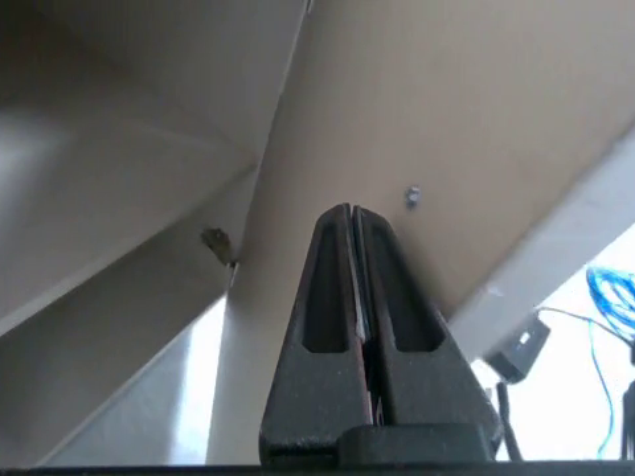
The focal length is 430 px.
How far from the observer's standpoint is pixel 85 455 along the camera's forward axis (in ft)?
1.98

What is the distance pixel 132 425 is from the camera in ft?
2.15

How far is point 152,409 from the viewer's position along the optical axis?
677mm

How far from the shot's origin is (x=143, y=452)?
0.65 meters
